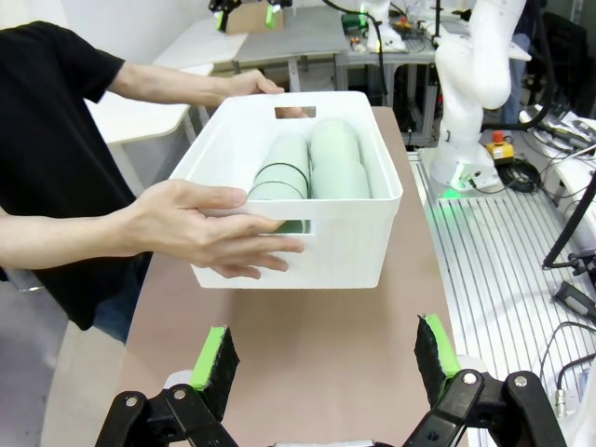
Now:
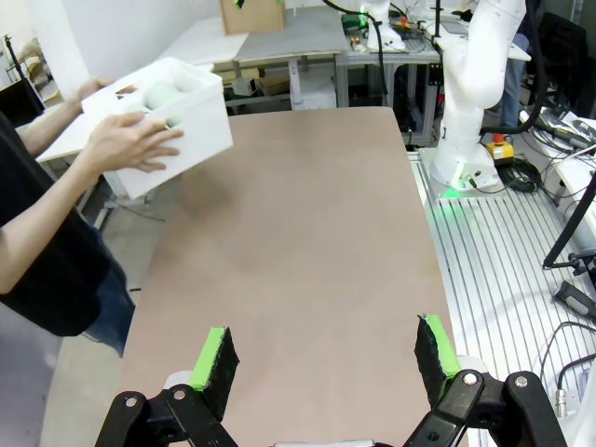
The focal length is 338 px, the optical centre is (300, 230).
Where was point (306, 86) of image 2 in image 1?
[306, 86]
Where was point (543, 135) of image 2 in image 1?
[543, 135]
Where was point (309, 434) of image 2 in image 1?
[310, 434]
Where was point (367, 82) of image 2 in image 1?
[367, 82]
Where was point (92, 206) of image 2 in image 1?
hidden
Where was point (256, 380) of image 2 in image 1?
[257, 380]
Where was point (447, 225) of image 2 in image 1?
[447, 226]
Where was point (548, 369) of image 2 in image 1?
[548, 369]
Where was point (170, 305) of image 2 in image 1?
[171, 306]
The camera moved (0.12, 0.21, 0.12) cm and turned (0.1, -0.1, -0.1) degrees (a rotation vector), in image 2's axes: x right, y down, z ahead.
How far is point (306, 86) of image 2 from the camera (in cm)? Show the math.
Same point in image 1: (306, 86)
Lens distortion: too large to triangulate
Depth ≈ 197.6 cm
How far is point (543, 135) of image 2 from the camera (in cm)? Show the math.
Same point in image 1: (543, 135)
Lens distortion: too large to triangulate
Depth ≈ 90.4 cm
